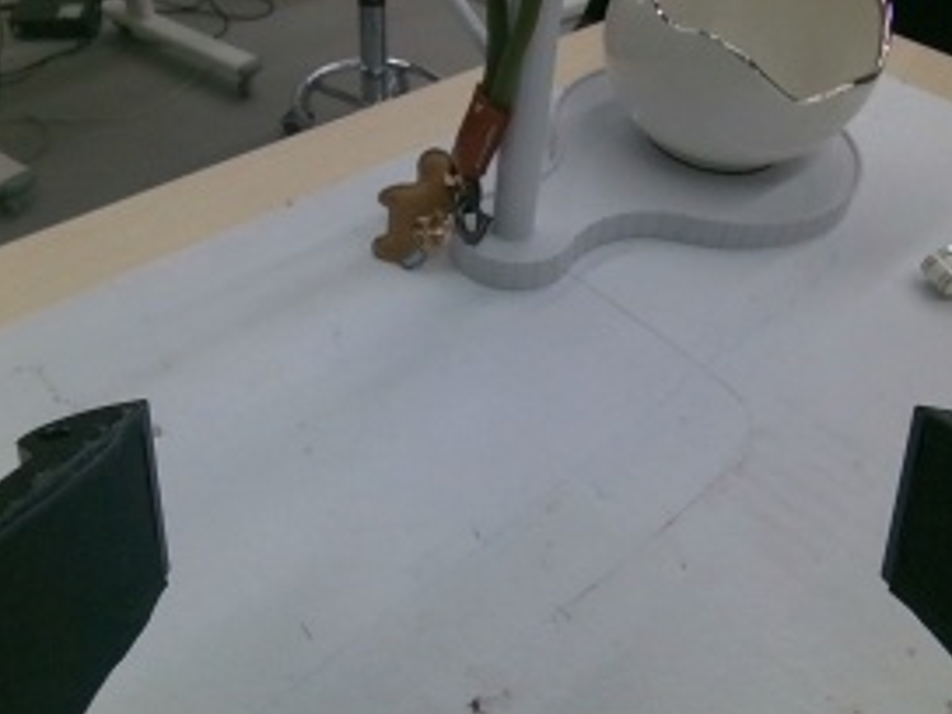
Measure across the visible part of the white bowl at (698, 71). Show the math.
True size ≈ 12.5 cm
Edge pixels: (610, 71), (880, 71)
Size in the image = 880 - 610 = 270 px
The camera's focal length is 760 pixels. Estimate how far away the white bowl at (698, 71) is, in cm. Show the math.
Distance = focal length · true size / size in the image = 760 · 12.5 / 270 = 35.2 cm
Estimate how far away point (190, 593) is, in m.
0.242
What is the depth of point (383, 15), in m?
1.332
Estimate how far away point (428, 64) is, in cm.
176.0
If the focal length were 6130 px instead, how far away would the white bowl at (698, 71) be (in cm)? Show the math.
Distance = focal length · true size / size in the image = 6130 · 12.5 / 270 = 283.8 cm
